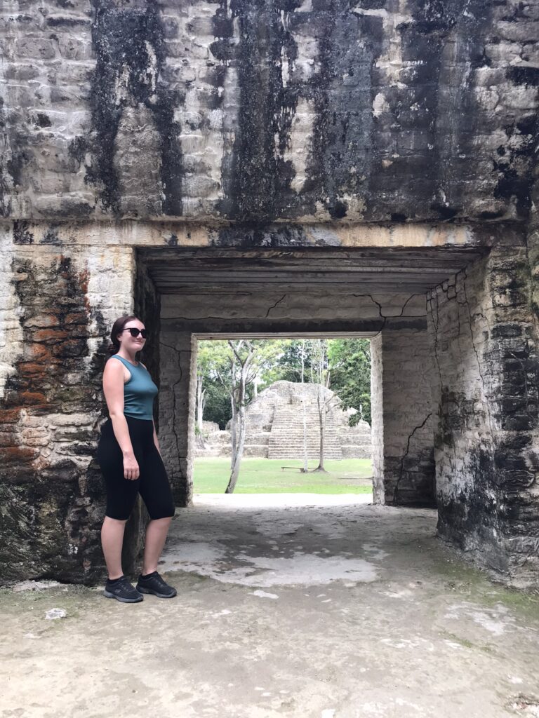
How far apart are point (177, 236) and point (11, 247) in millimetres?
1073

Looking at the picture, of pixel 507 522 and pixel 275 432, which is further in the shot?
pixel 275 432

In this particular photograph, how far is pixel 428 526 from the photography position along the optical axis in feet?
17.1

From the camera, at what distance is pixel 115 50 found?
132 inches

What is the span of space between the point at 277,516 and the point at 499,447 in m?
2.97

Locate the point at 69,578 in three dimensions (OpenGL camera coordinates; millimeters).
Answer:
(-1236, -1362, -3365)

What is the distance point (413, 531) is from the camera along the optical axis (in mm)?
5043

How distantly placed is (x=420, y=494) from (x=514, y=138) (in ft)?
14.1

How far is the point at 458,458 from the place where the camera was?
4223mm

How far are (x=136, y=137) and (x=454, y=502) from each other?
3505 millimetres

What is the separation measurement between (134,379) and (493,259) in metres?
2.47

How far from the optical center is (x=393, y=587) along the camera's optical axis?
3.46m

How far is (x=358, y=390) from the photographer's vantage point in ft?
39.7

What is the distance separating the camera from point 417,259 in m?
3.98

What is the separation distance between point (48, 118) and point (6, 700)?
122 inches

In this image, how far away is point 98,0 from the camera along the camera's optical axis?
3.32 m

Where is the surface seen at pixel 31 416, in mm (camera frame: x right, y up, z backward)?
(-1510, -364, -3455)

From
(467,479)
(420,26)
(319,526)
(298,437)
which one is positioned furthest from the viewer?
(298,437)

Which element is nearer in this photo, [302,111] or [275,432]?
[302,111]

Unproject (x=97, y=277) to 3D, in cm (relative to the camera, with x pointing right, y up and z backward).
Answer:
(-112, 53, -354)

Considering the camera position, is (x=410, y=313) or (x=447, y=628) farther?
(x=410, y=313)

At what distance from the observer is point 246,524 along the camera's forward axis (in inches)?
214

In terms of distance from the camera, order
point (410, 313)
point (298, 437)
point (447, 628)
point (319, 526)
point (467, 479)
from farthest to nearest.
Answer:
point (298, 437) → point (410, 313) → point (319, 526) → point (467, 479) → point (447, 628)
